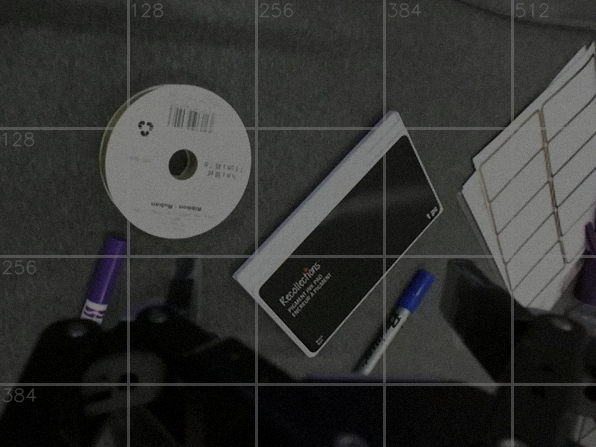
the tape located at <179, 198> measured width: 0.102m.
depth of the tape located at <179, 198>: 0.306m.
